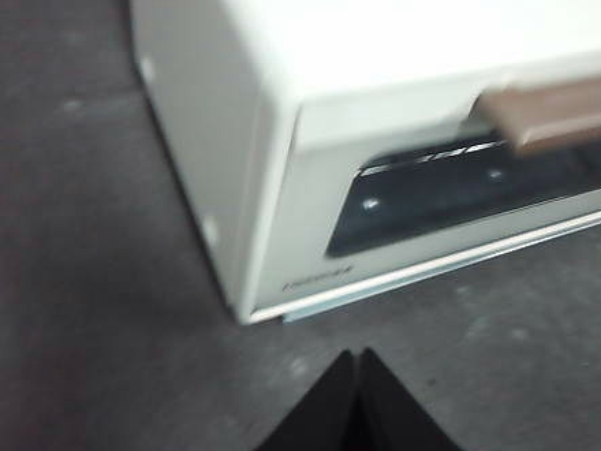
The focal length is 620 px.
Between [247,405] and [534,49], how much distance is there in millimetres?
234

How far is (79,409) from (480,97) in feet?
0.823

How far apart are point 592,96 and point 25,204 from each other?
324 mm

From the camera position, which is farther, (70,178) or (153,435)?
(70,178)

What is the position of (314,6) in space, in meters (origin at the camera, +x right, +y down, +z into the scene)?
(0.005, -0.075, 0.211)

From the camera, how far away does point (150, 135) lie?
1.442ft

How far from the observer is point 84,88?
0.454 m

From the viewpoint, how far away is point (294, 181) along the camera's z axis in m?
0.227

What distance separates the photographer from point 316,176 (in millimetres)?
231

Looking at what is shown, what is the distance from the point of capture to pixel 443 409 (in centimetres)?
35.8

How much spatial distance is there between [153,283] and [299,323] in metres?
0.089

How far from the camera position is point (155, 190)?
16.33 inches

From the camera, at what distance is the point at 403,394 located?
0.098m

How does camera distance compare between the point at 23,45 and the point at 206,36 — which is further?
the point at 23,45

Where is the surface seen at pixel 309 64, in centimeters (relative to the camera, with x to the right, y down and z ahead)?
(0.3, -5.0, 19.5)

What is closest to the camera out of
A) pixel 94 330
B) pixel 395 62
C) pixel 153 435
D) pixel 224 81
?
pixel 395 62

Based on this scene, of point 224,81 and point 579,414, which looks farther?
point 579,414

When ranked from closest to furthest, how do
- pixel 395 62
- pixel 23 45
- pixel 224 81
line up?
pixel 395 62 < pixel 224 81 < pixel 23 45

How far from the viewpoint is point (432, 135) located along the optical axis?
0.783ft

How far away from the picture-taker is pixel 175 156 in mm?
379

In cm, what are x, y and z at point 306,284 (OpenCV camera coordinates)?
(0.3, 3.1, 32.3)

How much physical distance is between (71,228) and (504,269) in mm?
283

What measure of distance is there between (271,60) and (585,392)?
30.4cm
